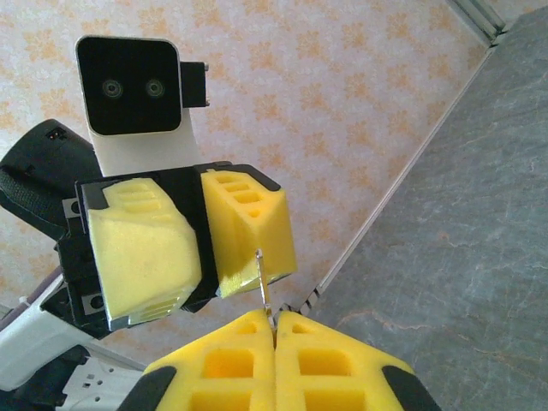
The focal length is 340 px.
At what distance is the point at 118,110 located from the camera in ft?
0.514

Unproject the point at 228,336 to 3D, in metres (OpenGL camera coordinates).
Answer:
(-0.011, -0.030, -0.075)

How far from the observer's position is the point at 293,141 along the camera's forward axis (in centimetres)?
68.0

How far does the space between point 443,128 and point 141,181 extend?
618 mm

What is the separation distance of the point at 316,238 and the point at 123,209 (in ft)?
2.122

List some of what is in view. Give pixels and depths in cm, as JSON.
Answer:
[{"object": "key", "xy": [263, 278], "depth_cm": 9.8}]

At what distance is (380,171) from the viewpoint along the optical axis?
0.728 meters

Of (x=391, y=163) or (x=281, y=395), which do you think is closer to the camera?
(x=281, y=395)

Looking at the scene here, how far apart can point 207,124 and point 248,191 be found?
54.3cm

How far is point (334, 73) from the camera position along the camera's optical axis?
0.663m

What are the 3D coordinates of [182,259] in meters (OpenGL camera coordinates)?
(-0.027, -0.016, -0.094)

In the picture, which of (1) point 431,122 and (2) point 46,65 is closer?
(2) point 46,65

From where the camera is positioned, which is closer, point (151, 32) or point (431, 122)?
point (151, 32)

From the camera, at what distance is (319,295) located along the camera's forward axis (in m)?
0.688

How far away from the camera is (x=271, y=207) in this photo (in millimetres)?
117

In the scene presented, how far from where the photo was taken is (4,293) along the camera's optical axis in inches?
25.10

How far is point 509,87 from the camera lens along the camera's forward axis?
1.730ft

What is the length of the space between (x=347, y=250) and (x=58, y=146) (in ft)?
1.945
